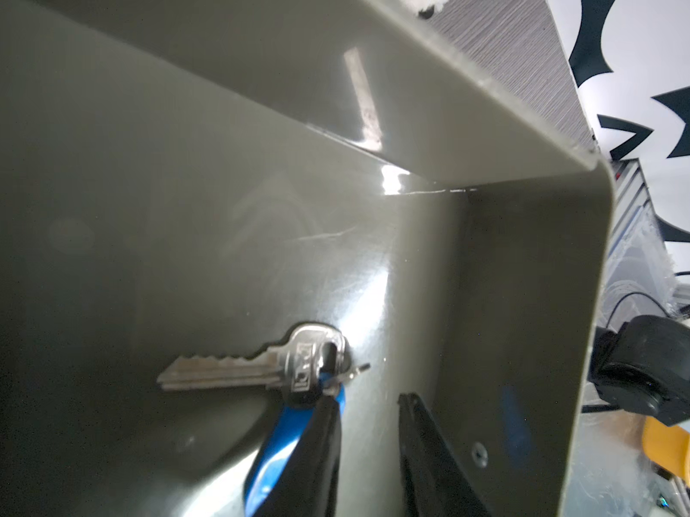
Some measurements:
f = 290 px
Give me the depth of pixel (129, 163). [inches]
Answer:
~2.8 inches.
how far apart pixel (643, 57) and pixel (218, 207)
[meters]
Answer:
~0.575 meters.
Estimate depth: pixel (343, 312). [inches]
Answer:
~4.0 inches.
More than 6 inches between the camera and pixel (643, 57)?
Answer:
Yes.
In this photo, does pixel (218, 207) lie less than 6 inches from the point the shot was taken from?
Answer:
Yes.
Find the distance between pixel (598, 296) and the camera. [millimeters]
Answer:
~83 millimeters.
